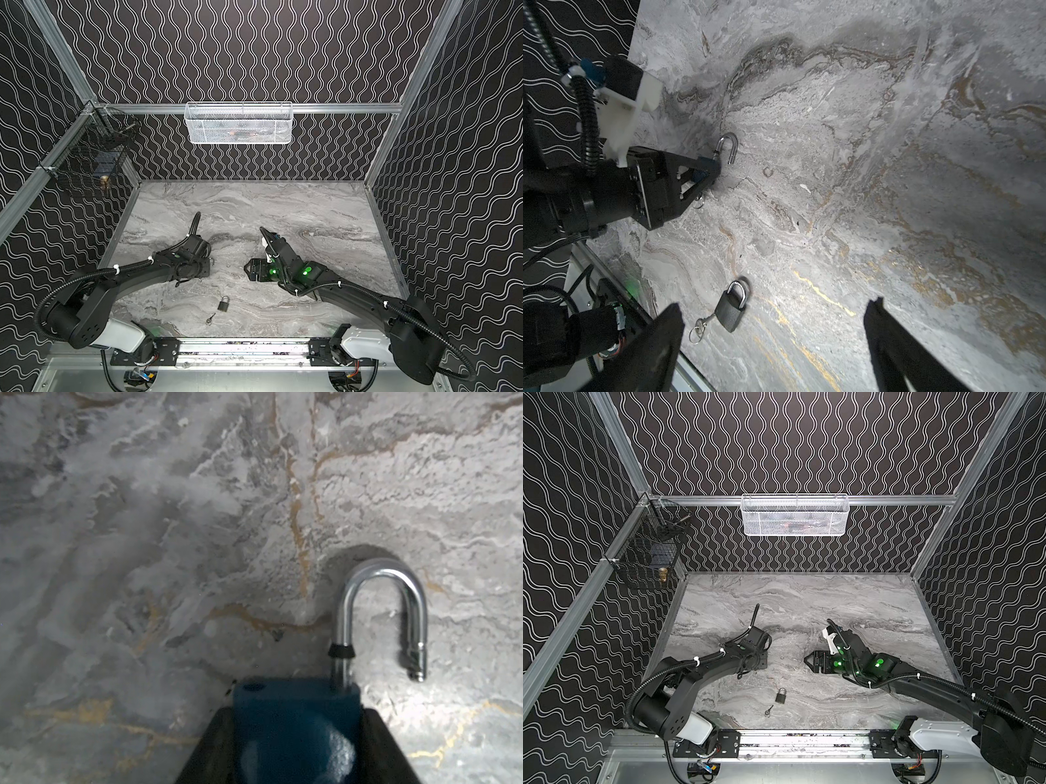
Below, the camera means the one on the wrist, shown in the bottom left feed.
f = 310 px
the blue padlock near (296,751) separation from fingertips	0.010 m
